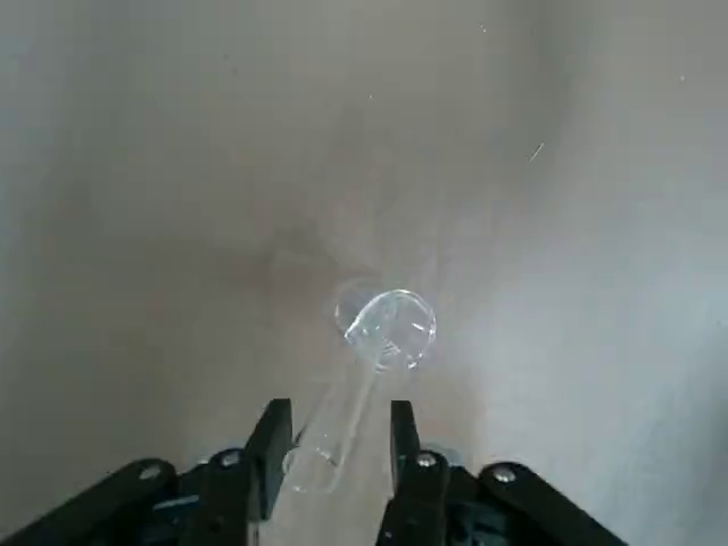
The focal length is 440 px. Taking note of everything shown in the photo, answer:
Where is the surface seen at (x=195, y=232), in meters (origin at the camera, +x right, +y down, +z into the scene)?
(-0.099, -0.027, 0.256)

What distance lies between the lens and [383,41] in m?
0.27

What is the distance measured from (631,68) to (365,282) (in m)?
0.25

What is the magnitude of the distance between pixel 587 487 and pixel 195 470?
1.309ft

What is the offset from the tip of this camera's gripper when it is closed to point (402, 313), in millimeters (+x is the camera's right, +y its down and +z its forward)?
(33, -27, 146)

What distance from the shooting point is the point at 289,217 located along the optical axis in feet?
0.89

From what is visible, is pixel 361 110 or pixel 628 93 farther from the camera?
pixel 628 93

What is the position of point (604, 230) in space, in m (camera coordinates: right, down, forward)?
(0.186, -0.038, 0.342)

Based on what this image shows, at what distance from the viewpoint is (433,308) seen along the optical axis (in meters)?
0.31

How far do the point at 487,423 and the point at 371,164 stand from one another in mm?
219

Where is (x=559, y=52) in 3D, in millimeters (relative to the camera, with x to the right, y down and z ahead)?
(132, -155, 300)

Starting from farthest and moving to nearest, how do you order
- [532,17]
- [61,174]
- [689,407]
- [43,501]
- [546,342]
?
1. [689,407]
2. [546,342]
3. [532,17]
4. [43,501]
5. [61,174]

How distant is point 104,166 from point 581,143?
0.31m

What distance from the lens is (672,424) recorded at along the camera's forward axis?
0.41 m

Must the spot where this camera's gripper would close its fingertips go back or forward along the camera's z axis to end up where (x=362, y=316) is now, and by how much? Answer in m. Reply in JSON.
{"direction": "forward", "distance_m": 0.139}

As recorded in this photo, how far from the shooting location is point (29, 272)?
0.23 meters

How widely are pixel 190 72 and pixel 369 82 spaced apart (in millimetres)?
102

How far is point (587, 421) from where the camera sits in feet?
1.24

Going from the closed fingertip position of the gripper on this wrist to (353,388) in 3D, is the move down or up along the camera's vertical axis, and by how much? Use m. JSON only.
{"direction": "down", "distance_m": 0.024}

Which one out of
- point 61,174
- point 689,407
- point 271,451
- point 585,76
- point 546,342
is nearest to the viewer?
point 271,451

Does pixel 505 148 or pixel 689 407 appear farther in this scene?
pixel 689 407

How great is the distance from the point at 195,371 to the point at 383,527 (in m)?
0.22

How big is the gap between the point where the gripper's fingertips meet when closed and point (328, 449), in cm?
16.6

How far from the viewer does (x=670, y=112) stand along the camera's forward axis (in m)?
0.34

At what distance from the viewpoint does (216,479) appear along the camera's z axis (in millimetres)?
99

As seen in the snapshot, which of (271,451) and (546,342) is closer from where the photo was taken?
(271,451)

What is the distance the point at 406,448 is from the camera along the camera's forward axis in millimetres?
116
